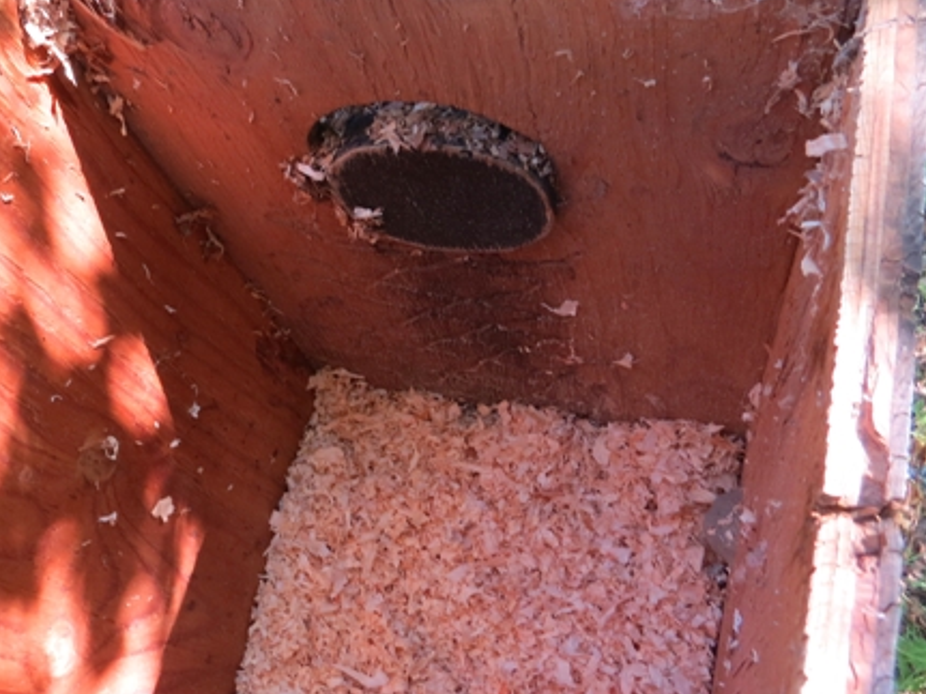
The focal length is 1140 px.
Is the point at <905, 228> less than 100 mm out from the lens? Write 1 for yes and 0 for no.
0
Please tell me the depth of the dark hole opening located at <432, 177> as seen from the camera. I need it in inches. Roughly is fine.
Roughly 18 in.
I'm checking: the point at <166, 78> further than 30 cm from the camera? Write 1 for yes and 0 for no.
1
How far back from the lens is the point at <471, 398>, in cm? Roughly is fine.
About 63 cm from the camera.
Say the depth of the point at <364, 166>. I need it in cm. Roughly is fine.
I'd say 47 cm.
